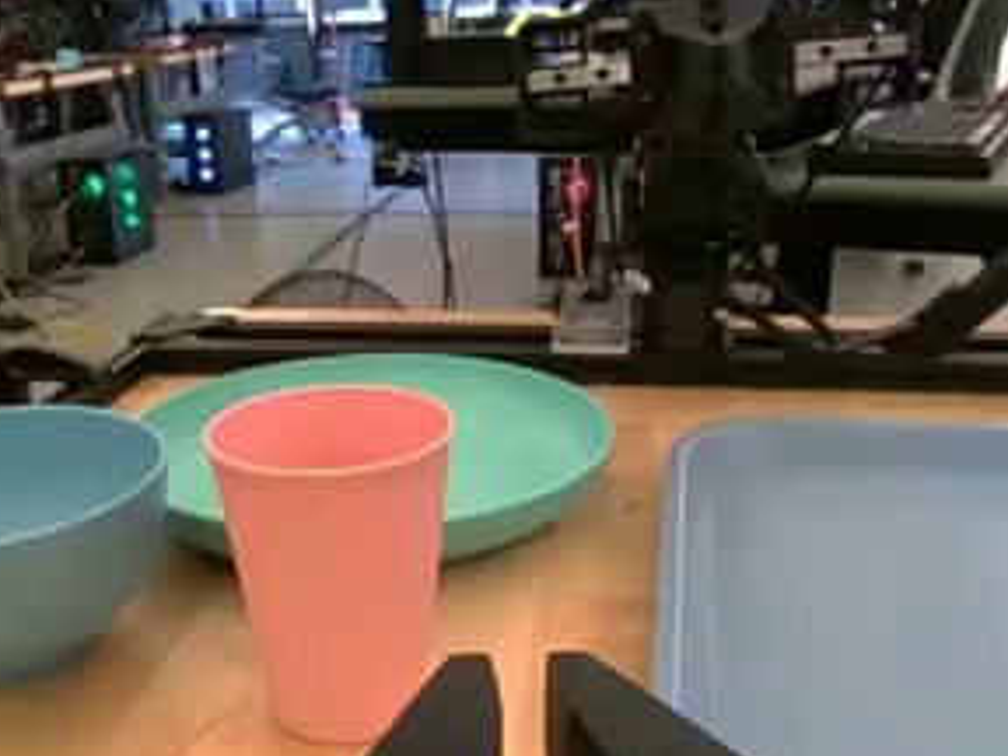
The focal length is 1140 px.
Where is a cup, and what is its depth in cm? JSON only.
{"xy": [309, 519], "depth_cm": 34.1}
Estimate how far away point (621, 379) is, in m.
0.72
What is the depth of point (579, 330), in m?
0.76
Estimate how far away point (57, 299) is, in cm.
387.9
